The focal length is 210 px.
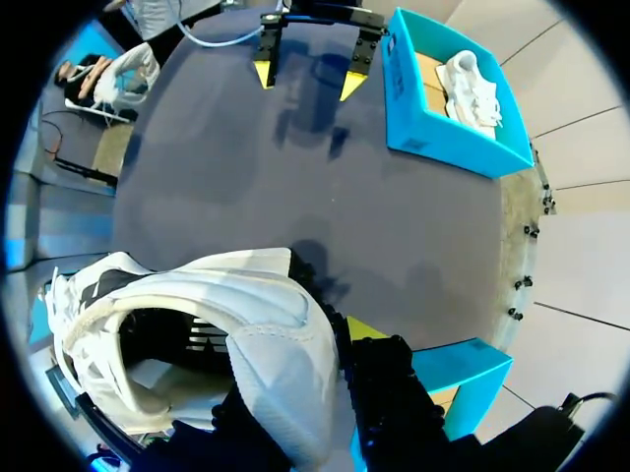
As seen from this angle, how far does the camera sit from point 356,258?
1.166 feet

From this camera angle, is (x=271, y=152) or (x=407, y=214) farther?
(x=407, y=214)

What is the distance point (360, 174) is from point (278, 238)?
182 millimetres

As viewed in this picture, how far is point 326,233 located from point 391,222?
11.8cm

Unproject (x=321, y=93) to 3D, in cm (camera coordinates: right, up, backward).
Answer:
(-1.6, 29.9, -34.2)

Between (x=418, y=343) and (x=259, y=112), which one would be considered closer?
(x=259, y=112)

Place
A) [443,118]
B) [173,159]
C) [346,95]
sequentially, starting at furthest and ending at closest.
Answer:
1. [173,159]
2. [443,118]
3. [346,95]

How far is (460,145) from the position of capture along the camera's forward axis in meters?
0.277

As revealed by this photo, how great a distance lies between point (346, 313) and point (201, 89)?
0.584m

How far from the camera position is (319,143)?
0.344m

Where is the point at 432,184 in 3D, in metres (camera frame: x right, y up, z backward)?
(0.207, 0.115, -0.367)

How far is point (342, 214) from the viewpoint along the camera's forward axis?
0.351 m

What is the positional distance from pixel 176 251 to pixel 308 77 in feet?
1.466

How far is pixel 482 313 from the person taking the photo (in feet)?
1.280

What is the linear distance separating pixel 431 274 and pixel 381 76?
45.3cm

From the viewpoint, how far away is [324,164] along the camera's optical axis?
34.6 centimetres

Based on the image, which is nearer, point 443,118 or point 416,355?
point 443,118

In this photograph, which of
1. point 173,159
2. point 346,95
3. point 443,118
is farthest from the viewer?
point 173,159

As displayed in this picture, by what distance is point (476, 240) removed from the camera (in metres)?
0.381

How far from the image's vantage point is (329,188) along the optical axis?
34.8 cm

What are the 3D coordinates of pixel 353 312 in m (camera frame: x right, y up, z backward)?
(0.045, -0.127, -0.357)

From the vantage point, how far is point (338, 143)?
347mm

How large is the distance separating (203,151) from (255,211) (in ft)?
0.567
